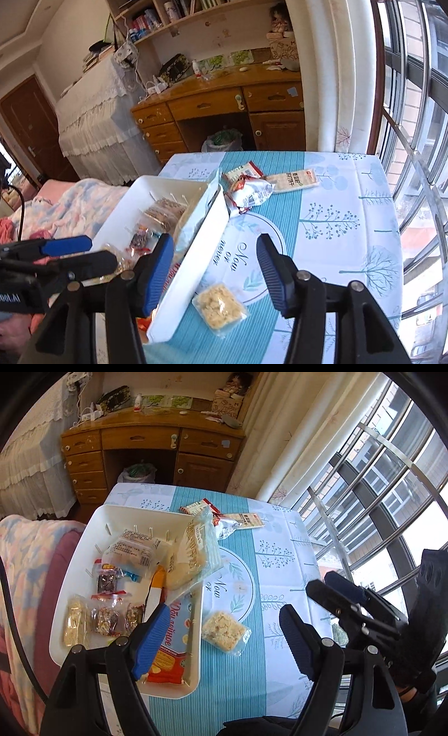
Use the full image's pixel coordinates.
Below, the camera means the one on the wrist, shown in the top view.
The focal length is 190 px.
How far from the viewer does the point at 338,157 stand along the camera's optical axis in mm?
438

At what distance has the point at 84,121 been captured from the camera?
4.591ft

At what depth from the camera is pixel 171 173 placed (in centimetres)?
59.1

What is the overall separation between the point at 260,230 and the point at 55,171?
3.51 m

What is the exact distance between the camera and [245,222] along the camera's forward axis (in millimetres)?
390

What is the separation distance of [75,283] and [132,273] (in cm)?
3.1

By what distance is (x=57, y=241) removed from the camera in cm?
13.7

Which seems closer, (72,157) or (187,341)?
(187,341)

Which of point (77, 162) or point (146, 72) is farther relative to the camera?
point (77, 162)

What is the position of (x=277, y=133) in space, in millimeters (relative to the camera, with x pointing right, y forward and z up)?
(303, 1027, 269)

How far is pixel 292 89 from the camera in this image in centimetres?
81.5

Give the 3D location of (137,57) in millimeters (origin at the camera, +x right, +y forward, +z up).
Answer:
(-645, 1152, 967)

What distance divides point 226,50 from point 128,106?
33.97 inches

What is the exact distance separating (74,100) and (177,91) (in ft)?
4.24

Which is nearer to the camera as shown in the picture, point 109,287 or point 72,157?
point 109,287

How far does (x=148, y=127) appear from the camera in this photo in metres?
1.31

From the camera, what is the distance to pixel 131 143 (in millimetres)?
1405
